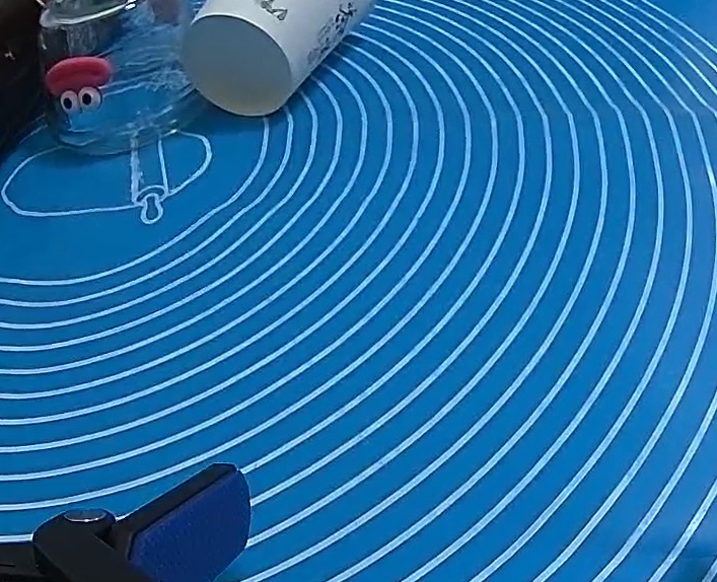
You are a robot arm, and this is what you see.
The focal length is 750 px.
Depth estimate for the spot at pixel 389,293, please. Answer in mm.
223 mm
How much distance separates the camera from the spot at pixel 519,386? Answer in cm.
19.2 cm
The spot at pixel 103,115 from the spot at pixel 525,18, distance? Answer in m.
0.202 m
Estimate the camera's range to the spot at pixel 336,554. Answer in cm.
16.6 cm
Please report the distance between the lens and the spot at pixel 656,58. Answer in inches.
12.1 in
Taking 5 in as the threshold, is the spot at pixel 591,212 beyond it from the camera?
yes
